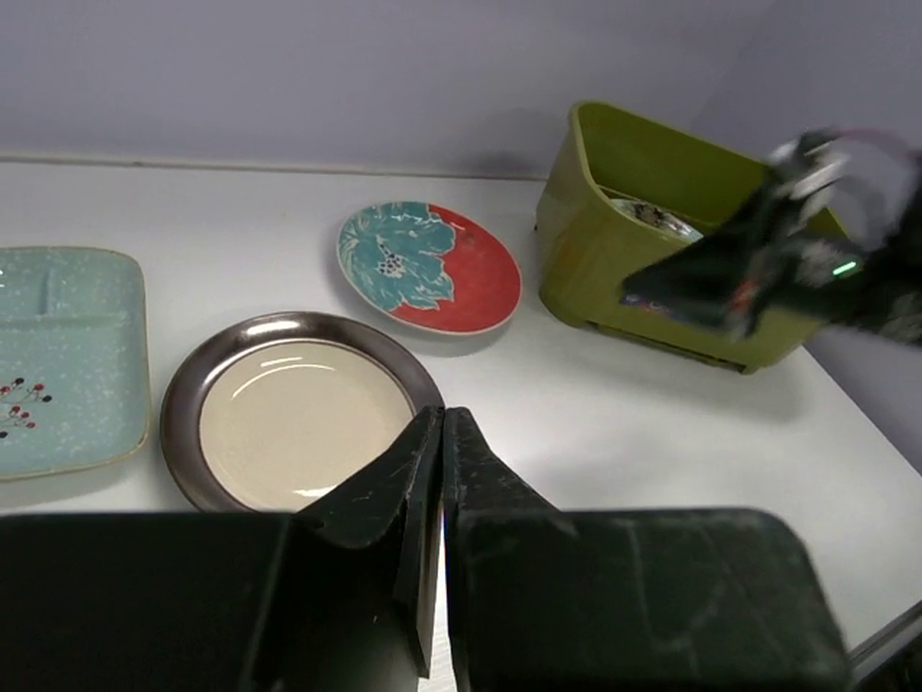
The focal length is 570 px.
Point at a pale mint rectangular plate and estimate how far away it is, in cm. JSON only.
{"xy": [75, 378], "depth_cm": 42.2}
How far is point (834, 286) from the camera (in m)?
0.362
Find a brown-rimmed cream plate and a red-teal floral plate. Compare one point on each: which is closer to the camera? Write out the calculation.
Brown-rimmed cream plate: pixel (290, 400), depth: about 47.5 cm
Red-teal floral plate: pixel (427, 265), depth: about 64.5 cm
Compare the depths: 47.5 < 64.5
Closer: brown-rimmed cream plate
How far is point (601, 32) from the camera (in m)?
0.743
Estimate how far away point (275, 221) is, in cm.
62.3
